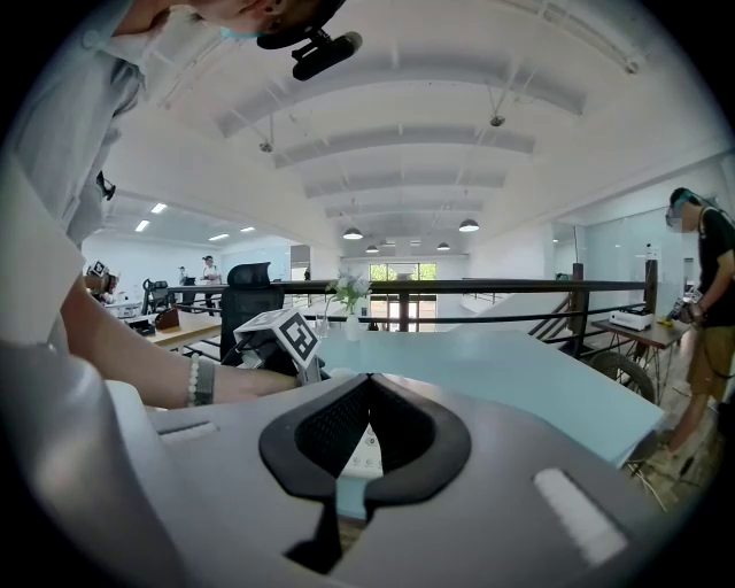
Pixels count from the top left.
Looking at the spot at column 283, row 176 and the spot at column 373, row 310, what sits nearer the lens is the spot at column 283, row 176.
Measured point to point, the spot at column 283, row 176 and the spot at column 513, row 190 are 575 centimetres apart.
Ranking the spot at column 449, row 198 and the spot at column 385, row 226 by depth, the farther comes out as the spot at column 385, row 226.
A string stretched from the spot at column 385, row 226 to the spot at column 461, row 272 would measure 353 centimetres.
